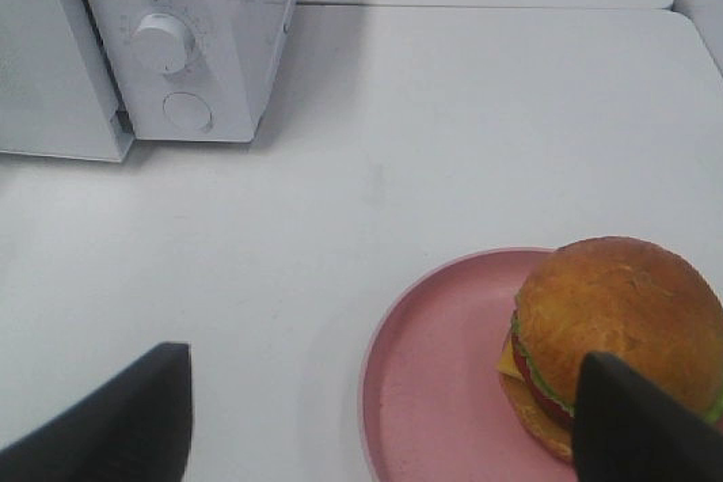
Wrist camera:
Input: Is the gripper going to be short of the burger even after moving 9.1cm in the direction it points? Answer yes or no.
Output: Yes
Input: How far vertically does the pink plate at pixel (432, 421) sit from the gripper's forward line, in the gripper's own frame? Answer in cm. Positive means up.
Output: -16.8
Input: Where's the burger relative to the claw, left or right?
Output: right
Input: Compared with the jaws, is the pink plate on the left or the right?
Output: right
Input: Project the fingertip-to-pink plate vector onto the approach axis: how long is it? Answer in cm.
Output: 21.1
